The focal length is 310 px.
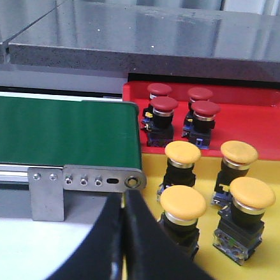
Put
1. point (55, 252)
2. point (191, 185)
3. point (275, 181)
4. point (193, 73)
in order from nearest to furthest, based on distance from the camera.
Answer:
point (55, 252)
point (191, 185)
point (275, 181)
point (193, 73)

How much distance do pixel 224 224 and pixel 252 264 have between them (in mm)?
47

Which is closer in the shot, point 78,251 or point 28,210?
point 78,251

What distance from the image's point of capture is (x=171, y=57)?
0.57 meters

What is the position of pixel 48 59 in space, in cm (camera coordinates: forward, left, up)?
(56.5, 16.7, 14.8)

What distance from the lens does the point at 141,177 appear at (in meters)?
0.31

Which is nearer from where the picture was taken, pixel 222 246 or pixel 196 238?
pixel 196 238

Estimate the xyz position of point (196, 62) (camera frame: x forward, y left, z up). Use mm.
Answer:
(574, -103, 141)

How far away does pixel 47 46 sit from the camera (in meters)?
0.56

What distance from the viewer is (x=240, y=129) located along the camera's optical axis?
0.54m

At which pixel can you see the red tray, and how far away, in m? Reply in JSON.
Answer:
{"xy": [264, 129], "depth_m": 0.548}

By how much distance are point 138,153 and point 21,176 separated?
11.9 centimetres

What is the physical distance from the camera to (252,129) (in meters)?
0.54

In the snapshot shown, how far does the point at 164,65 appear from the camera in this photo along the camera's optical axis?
57.5 cm

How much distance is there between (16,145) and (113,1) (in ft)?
3.16

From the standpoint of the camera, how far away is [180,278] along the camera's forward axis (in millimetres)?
65

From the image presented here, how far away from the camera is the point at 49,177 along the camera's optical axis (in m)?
0.30

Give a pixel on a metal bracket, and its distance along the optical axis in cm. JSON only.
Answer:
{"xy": [46, 191], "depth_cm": 30.8}

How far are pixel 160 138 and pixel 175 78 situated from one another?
213 millimetres
